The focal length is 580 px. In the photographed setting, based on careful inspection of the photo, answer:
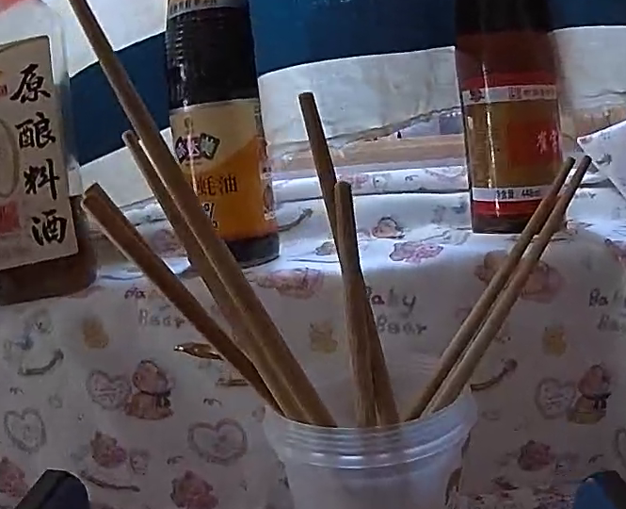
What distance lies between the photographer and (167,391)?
1.052 feet

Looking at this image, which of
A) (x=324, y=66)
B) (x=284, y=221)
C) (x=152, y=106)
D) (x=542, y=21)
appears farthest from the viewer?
(x=284, y=221)

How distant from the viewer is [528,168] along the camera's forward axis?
1.062 feet

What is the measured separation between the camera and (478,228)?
0.352 metres

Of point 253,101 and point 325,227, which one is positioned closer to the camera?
point 253,101

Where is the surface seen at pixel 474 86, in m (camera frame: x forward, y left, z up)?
(0.331, -0.097, 0.103)

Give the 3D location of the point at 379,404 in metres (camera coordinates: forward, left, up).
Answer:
(0.212, -0.025, -0.056)

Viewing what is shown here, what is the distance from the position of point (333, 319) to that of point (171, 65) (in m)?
0.180

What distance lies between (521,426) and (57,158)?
0.320 meters

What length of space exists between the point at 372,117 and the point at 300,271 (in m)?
0.092

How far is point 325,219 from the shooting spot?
1.326ft

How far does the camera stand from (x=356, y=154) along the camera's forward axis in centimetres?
44.7

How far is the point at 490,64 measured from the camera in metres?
0.324

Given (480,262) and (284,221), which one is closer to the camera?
(480,262)

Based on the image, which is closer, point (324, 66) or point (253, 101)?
point (324, 66)

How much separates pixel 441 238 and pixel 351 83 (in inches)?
4.58

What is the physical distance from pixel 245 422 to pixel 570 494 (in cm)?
20.1

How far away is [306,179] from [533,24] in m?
0.200

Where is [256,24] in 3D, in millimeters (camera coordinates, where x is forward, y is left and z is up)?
(299, 31, 126)

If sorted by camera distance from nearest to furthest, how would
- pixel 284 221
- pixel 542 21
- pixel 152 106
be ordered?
pixel 542 21, pixel 152 106, pixel 284 221

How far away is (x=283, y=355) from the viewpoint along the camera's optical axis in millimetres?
224

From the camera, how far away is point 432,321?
30.1 centimetres

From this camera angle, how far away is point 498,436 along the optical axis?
1.032 ft
